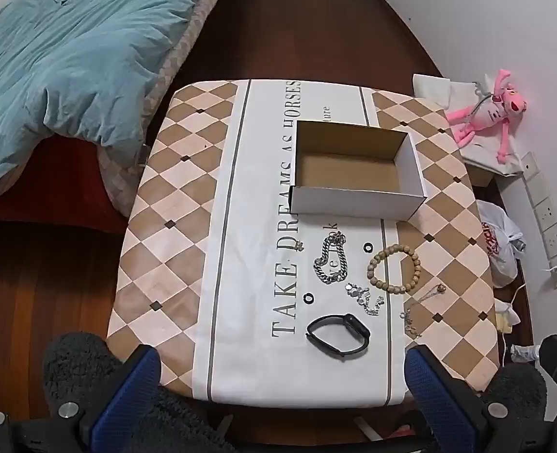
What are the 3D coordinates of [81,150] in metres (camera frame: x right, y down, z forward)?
(-0.379, -0.159, 0.473)

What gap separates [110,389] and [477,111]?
1.134 m

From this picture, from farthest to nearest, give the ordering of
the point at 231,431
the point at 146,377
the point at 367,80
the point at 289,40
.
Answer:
the point at 289,40 > the point at 367,80 > the point at 231,431 > the point at 146,377

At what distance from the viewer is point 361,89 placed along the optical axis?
0.552m

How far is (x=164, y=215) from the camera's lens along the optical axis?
0.417m

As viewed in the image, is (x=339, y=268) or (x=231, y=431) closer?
(x=339, y=268)

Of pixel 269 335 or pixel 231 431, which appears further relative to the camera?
pixel 231 431

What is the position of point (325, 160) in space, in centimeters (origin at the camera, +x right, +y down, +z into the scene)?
(7.3, -10.5, 46.0)

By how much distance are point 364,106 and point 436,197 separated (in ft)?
0.731

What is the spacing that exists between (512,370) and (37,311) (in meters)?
1.311

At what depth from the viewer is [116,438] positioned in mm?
63

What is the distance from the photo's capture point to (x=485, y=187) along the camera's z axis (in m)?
0.891

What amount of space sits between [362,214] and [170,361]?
32.3cm

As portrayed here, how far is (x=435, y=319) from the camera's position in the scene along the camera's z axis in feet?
1.147

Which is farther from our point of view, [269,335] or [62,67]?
[62,67]

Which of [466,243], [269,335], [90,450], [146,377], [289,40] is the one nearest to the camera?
[90,450]

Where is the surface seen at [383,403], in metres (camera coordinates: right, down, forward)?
(0.133, 0.219, 0.308)

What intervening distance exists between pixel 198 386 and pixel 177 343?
6.1cm

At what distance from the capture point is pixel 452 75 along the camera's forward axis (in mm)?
1104

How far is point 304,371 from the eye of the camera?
32.4 cm

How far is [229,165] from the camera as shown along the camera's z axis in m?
0.456

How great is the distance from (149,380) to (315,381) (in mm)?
276

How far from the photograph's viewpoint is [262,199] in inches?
16.88
